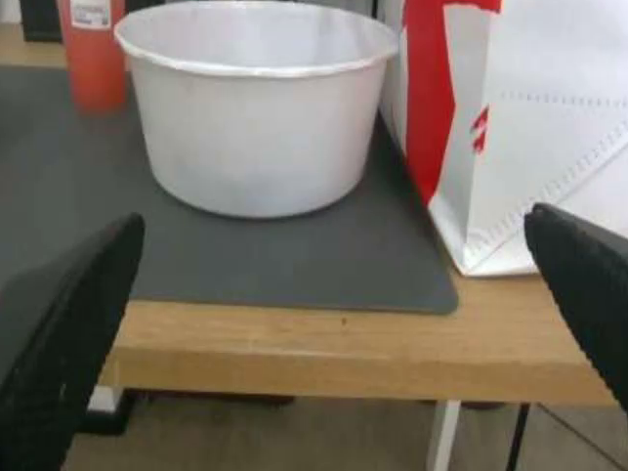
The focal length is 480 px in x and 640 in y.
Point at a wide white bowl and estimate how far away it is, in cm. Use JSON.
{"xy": [259, 93], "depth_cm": 30.5}
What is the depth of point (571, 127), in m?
0.279
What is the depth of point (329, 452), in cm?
122.1
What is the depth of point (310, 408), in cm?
131.3
